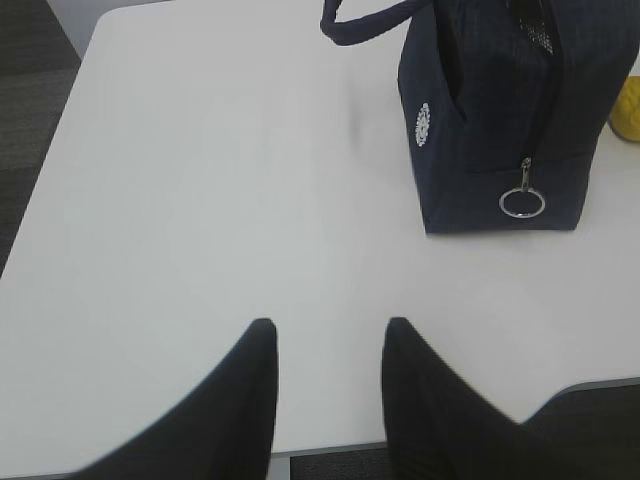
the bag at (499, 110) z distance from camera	27.1 cm
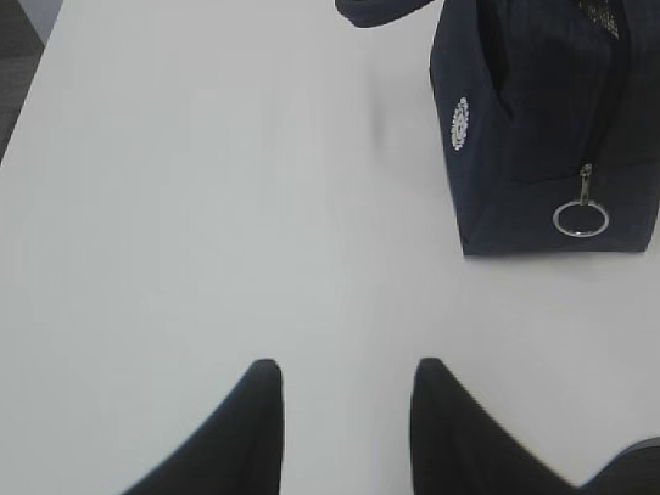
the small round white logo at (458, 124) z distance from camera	36.2 cm
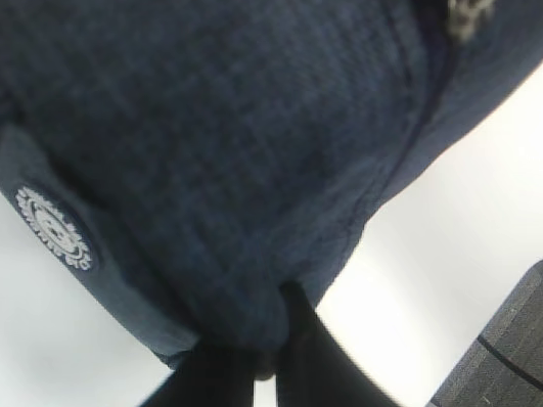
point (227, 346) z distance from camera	9.0 cm
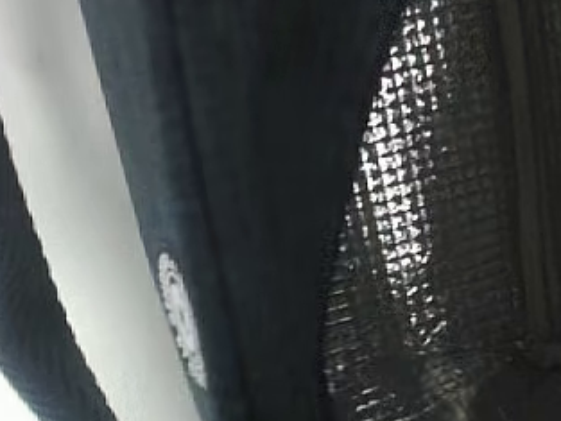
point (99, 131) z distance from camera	21.3 cm
